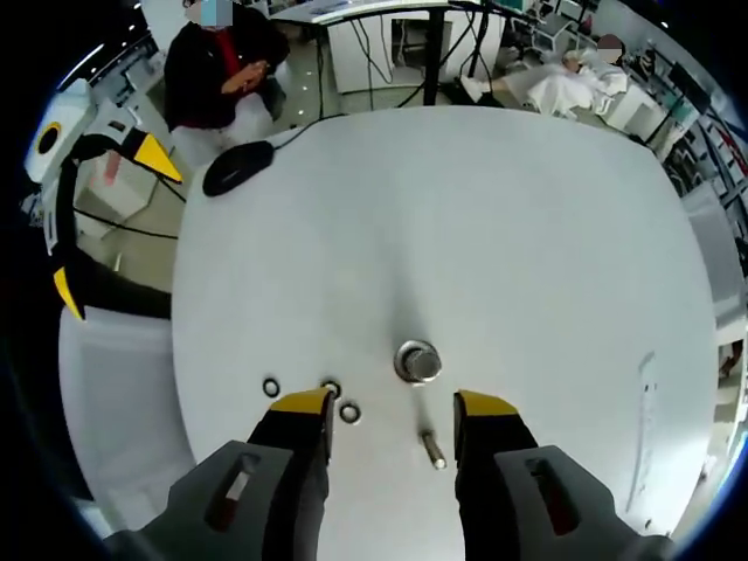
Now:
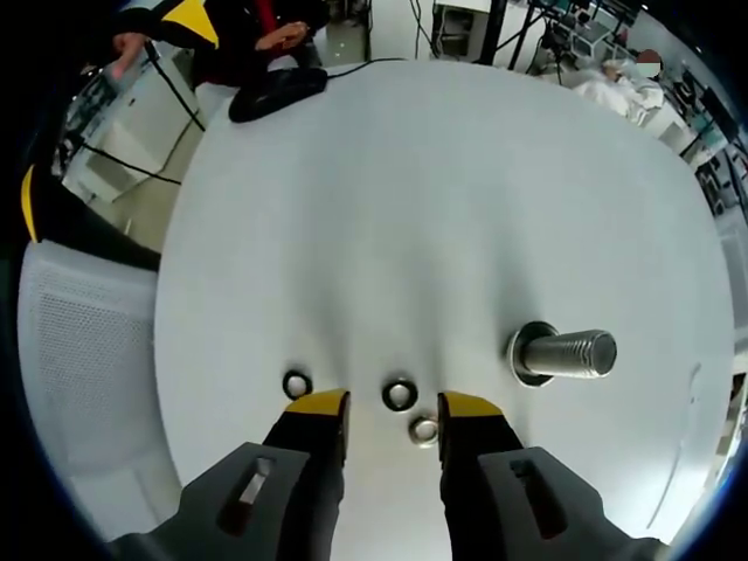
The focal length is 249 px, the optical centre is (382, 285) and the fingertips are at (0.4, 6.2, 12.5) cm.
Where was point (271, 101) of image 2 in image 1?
[235, 176]
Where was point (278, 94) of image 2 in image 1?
[240, 170]
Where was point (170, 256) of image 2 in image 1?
[178, 307]
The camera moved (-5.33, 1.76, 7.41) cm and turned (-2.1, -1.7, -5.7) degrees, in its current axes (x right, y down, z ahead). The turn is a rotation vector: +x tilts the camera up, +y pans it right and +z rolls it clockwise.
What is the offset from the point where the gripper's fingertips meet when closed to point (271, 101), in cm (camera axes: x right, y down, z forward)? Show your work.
Match in image 1: (235, 176)
Lens distortion: too large to triangulate
Estimated depth ~ 17.0 cm
Right of the camera ~ -10.5 cm
Down from the camera ~ -17.5 cm
Offset = (right, down, depth) - fingertips = (-10.5, -17.5, 17.0) - (0.4, 6.2, 12.5) = (-10.9, -23.7, 4.5) cm
Is that point where the fingertips would close? no
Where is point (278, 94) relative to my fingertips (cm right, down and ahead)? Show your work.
Match in image 1: (240, 170)
Lens distortion: too large to triangulate
Estimated depth ~ 16.8 cm
Right of the camera ~ -9.8 cm
Down from the camera ~ -18.1 cm
Offset = (right, down, depth) - fingertips = (-9.8, -18.1, 16.8) - (0.4, 6.2, 12.5) = (-10.2, -24.3, 4.3) cm
Is that point where the fingertips would close? no
